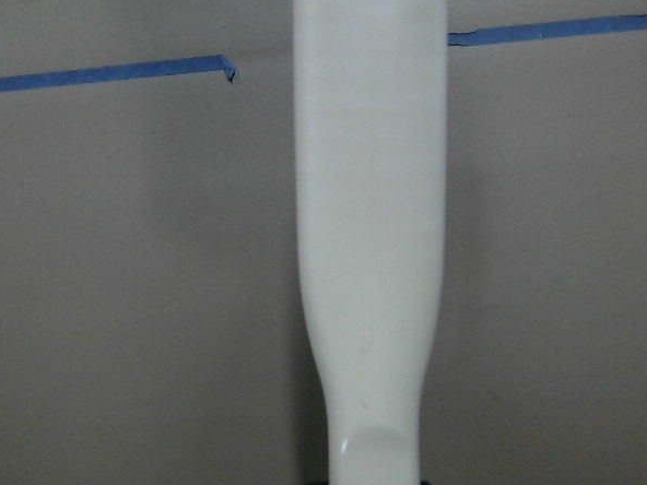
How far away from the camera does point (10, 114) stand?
1.117 ft

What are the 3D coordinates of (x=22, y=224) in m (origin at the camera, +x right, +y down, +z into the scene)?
(-0.204, -0.012, 0.342)

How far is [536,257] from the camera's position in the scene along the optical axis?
0.319 m

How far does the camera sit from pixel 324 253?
15.3 centimetres

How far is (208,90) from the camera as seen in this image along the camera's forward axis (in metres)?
0.330

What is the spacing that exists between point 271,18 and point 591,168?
224mm

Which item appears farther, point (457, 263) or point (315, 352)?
point (457, 263)

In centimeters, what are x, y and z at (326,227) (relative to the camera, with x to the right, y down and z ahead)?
(0.1, -0.4, 15.2)

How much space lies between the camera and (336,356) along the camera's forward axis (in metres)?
0.154

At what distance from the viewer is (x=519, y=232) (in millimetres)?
320

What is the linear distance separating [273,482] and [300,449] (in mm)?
28

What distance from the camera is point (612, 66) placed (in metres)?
0.313

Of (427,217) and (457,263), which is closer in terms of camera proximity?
(427,217)

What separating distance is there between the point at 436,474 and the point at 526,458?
5.8 centimetres

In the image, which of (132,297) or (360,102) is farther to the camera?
(132,297)

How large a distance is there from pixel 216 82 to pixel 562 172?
0.748 feet

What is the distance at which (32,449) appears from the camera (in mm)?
345

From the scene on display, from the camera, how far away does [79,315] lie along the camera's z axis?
34.1cm

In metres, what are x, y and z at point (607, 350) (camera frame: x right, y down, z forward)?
(0.178, 0.068, 0.318)

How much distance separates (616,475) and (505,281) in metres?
0.141

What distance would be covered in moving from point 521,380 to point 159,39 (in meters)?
0.322
